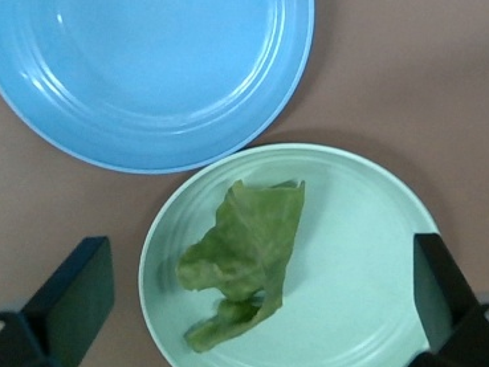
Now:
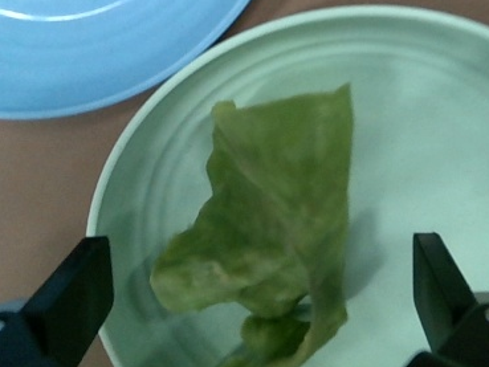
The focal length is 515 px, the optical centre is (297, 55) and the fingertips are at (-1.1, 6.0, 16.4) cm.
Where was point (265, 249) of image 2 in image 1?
[245, 261]
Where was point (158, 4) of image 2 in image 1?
[210, 117]
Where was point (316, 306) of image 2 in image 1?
[267, 297]
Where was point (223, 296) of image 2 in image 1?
[216, 283]
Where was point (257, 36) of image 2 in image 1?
[260, 150]
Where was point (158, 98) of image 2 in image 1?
[200, 174]
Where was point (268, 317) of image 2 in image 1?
[235, 300]
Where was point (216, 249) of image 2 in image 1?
[216, 257]
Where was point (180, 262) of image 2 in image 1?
[194, 261]
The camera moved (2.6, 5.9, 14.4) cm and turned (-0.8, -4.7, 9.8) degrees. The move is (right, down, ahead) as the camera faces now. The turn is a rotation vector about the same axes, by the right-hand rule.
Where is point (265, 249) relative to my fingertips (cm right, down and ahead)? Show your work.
In image 1: (245, 261)
Lens distortion: small
With the camera's turn undone = (245, 261) rotated by (0.8, 4.7, -9.8) degrees = (322, 255)
Parallax in x = 322 - 265 = 57 px
Pixels from centre = 322 - 297 = 25 px
Depth = (focal length · move right - pixels from centre · move ahead) / parallax = (515 · 2.6 - 25 · 14.4) / 57 = (1339 - 360) / 57 = 979 / 57 = 17.2 cm
Right of the camera = (x - centre x) · depth / focal length = (265 - 297) · 17.2 / 515 = -1.1 cm
Down from the camera = (y - centre y) · depth / focal length = (249 - 55) · 17.2 / 515 = 6.5 cm
Offset = (right, down, depth) - fingertips = (-1.1, 6.5, 17.2) - (-1.1, 6.0, 16.4) = (0.0, 0.5, 0.8) cm
Between the fingers? maybe
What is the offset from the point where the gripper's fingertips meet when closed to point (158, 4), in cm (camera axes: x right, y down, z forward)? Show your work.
In image 1: (210, 117)
Lens distortion: small
With the camera's turn undone = (210, 117) rotated by (0.8, 4.7, -9.8) degrees = (264, 119)
Parallax in y = 119 - 4 = 115 px
Pixels from centre = 119 - 55 = 64 px
Depth = (focal length · move down - pixels from centre · move ahead) / parallax = (515 · 5.9 - 64 · 14.4) / 115 = (3038.5 - 921.6) / 115 = 2116.9 / 115 = 18.4 cm
Right of the camera = (x - centre x) · depth / focal length = (158 - 297) · 18.4 / 515 = -5.0 cm
Down from the camera = (y - centre y) · depth / focal length = (4 - 55) · 18.4 / 515 = -1.8 cm
Offset = (right, down, depth) - fingertips = (-5.0, -1.8, 18.4) - (-1.1, 6.0, 16.4) = (-3.9, -7.8, 2.0) cm
Between the fingers? no
